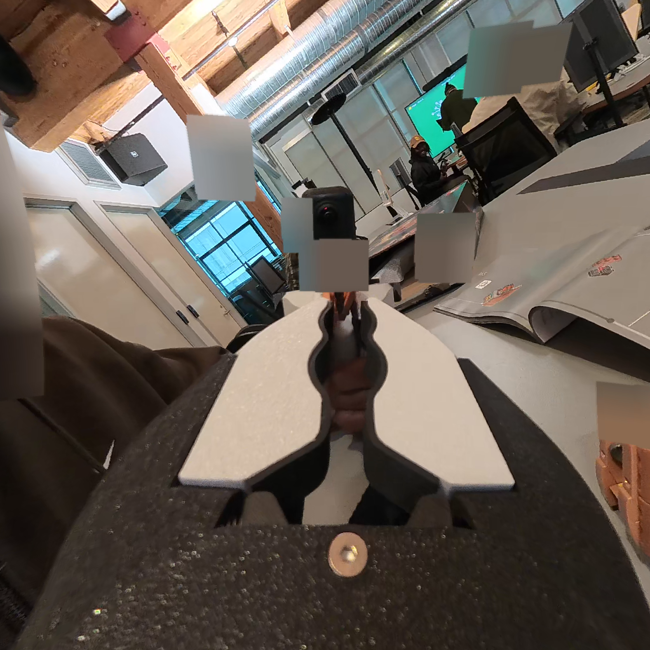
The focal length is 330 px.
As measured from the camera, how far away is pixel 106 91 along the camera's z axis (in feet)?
9.69

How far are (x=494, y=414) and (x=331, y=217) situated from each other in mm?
234

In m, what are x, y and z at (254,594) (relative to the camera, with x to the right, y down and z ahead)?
(-0.009, 0.037, 0.047)

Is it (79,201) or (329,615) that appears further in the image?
(79,201)

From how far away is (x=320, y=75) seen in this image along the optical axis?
462.6cm

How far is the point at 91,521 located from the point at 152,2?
3.80m

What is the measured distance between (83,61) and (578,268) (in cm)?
387.8

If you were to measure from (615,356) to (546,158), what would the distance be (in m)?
2.19

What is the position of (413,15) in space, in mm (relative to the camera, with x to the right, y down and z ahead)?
(1349, -4566, 4764)

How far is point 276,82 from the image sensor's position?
14.231 ft

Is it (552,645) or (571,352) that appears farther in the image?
(571,352)

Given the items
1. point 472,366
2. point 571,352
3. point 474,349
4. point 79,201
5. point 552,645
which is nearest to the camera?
point 552,645

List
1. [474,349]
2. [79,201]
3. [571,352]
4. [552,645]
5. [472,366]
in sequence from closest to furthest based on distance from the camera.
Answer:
[552,645] < [472,366] < [571,352] < [474,349] < [79,201]

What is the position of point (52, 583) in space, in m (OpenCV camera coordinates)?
(-0.040, 0.038, 0.053)

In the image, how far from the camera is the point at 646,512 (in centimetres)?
10.3

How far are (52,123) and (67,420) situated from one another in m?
3.78

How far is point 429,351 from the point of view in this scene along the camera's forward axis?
9.6 cm

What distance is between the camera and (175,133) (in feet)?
13.85

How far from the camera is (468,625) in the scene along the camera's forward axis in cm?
4.2

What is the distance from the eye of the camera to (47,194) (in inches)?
111.92

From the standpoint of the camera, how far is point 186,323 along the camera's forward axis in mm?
3399

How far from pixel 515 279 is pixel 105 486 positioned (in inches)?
14.83
